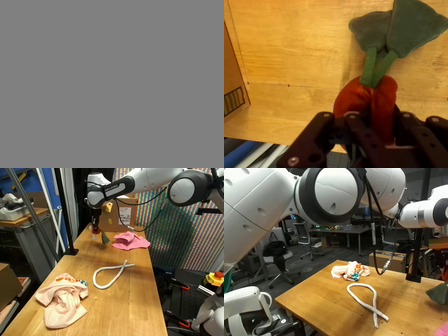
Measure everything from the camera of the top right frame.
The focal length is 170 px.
- Tell me the depth offset from the turnip toy near (371, 81) to the spot at pixel (287, 92). Round it.
- 19 cm
- Tell me the depth offset from the spot at pixel (274, 85) to the spot at pixel (275, 149). Round it.
- 56 cm
- Tell me how far into the scene the spot at pixel (303, 77) sits, measured from the camera. Round it.
- 33 cm
